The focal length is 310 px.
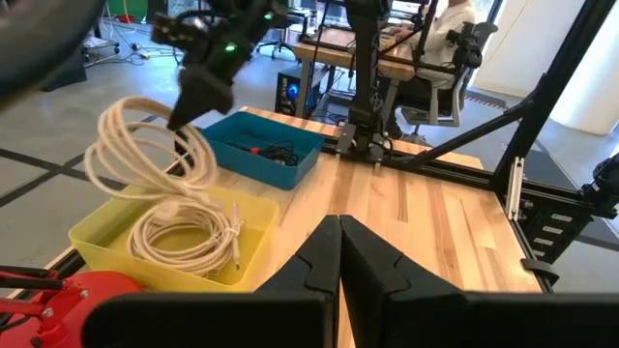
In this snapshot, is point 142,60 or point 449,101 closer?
point 449,101

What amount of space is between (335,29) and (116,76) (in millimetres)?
2507

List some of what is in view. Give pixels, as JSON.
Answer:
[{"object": "coil", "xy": [145, 145]}]

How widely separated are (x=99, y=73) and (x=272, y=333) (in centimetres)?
413.3

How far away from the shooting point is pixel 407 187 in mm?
764

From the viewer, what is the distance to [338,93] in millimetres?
3103

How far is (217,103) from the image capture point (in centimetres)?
34.9

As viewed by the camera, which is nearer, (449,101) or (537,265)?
(537,265)

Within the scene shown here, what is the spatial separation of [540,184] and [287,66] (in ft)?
13.25

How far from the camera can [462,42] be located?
5.983ft

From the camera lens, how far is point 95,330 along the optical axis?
0.04m

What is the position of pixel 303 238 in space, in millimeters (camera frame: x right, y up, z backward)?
(-15, -111, -569)

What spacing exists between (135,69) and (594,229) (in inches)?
179.04

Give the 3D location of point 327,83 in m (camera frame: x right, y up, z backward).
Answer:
(0.150, 0.889, -2.977)

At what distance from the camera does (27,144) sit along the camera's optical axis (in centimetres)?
211.7

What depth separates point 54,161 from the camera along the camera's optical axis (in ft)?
6.55

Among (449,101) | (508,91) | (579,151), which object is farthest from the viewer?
(508,91)

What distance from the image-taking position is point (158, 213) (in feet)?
1.57
